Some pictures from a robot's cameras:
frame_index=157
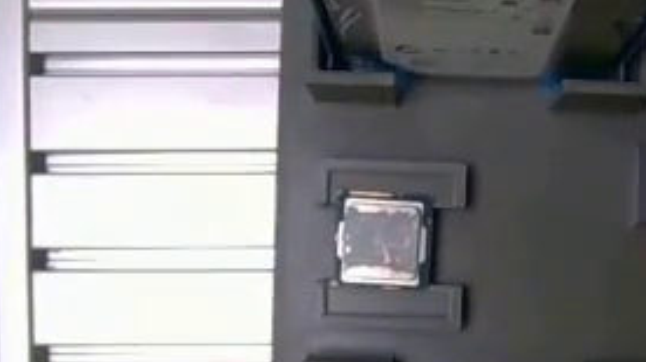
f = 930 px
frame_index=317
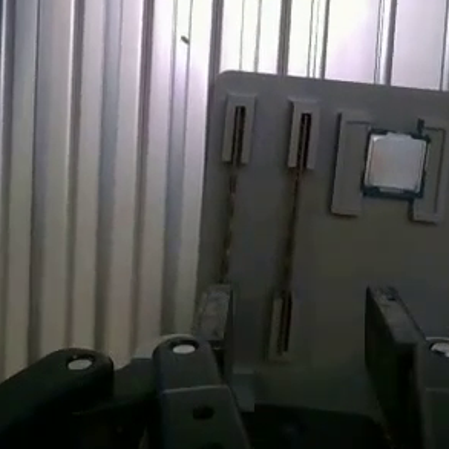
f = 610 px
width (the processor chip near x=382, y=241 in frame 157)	3.5cm
